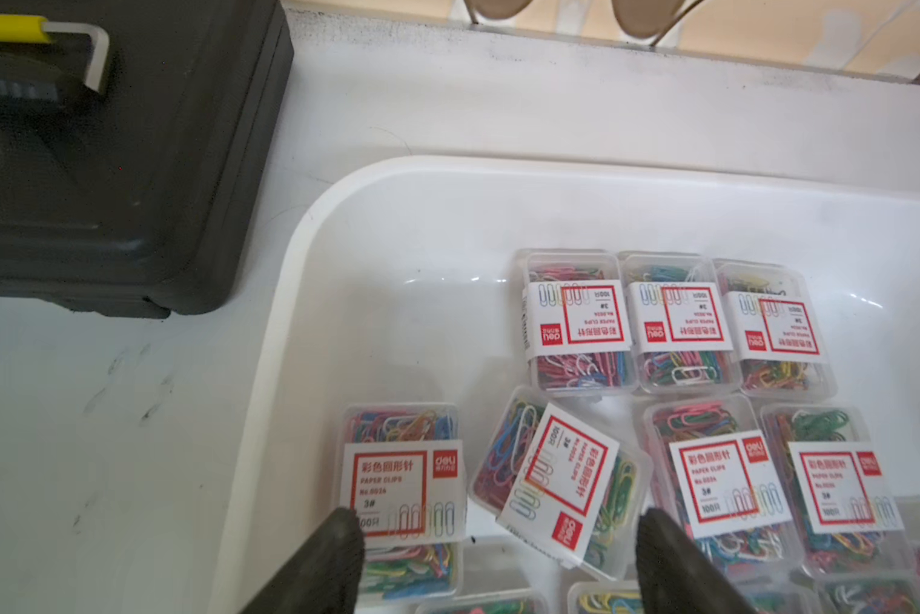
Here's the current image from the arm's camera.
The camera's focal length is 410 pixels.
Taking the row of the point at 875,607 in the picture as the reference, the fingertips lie above it.
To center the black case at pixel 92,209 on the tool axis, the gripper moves 0.153 m left and 0.048 m up.
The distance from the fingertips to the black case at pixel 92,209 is 0.183 m.
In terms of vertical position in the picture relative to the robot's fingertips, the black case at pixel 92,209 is further up.
